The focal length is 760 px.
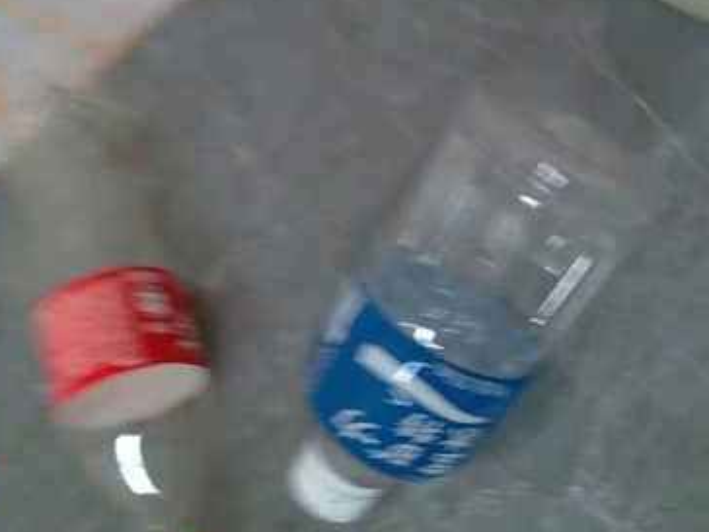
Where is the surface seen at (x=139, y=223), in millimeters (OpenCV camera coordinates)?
(-97, -19, 343)

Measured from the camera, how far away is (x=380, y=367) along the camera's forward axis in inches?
8.98

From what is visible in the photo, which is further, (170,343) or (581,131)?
(170,343)

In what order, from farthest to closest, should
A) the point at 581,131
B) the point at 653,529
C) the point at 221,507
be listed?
1. the point at 221,507
2. the point at 581,131
3. the point at 653,529

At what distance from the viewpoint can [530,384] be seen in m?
0.268

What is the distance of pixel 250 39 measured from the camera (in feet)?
1.181

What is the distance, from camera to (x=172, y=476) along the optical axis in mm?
312

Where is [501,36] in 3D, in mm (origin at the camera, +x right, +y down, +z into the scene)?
(58, -90, 291)

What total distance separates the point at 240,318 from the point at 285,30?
0.135 metres

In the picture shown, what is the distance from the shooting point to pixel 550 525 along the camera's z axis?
0.259 metres

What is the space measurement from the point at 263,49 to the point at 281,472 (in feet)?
0.624

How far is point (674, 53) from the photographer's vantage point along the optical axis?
25.6 cm

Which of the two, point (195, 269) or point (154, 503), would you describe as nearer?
point (154, 503)

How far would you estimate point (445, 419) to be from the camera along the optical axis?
0.757ft

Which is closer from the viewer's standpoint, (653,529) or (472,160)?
(472,160)

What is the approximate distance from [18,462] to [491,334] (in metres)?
0.293

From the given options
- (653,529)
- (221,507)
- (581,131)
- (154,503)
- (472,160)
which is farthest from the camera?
(221,507)

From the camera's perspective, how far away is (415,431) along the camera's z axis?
0.760 feet

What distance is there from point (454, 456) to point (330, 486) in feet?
0.165

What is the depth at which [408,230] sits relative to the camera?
226mm

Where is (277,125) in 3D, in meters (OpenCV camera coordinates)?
(-0.035, -0.064, 0.343)

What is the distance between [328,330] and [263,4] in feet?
0.611
